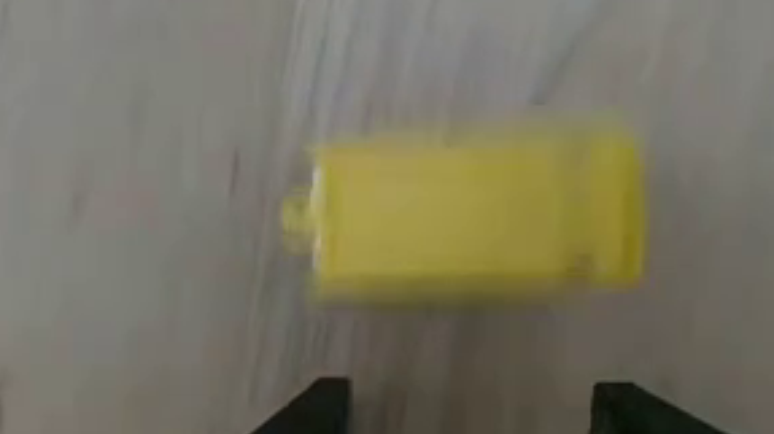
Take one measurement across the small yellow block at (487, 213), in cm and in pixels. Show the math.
Physical size ~ 4.2 cm
Opposite edges: (284, 232), (646, 199)
Apparent size = sqrt((646 - 284)**2 + (232 - 199)**2) = 364 px
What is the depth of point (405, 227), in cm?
9.1
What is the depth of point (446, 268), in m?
0.091
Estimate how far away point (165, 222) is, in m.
0.107
